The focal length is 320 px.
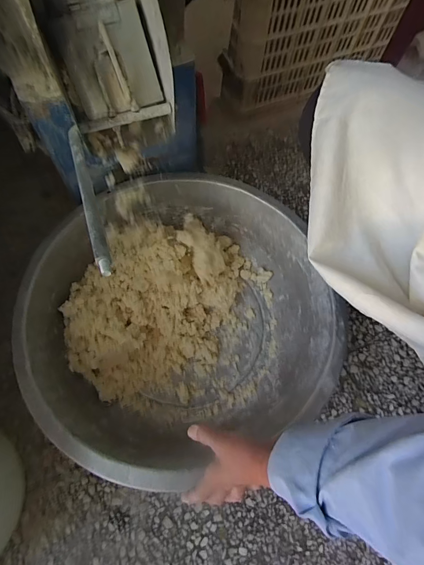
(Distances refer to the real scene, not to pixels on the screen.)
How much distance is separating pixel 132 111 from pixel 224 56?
54.0cm

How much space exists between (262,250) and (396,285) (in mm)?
305

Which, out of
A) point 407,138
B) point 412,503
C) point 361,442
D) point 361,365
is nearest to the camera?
point 412,503

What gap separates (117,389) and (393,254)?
489 mm

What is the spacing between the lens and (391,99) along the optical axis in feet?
1.266

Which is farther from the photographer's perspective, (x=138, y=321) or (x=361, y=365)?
(x=361, y=365)

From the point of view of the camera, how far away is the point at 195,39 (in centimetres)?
74.7

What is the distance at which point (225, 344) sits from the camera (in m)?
0.633

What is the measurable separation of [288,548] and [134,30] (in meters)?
0.765

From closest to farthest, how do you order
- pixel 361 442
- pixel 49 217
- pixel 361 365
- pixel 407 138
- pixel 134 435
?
pixel 361 442 → pixel 407 138 → pixel 134 435 → pixel 361 365 → pixel 49 217

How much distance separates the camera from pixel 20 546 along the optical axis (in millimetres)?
471

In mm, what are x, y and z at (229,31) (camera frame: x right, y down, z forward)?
(38, -572, 750)

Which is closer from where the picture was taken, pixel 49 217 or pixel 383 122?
pixel 383 122

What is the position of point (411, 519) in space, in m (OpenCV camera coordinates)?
(0.131, 0.157, 0.206)

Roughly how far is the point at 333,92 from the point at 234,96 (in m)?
0.544

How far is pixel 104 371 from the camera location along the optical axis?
0.571 meters

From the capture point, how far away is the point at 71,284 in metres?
0.594

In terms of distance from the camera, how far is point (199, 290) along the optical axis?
0.598 metres

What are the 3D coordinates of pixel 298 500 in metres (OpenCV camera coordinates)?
(0.078, 0.199, 0.283)

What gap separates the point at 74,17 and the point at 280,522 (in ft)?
2.452

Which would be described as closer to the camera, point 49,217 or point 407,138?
point 407,138

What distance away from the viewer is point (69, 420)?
441 mm

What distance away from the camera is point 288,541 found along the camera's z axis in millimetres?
508
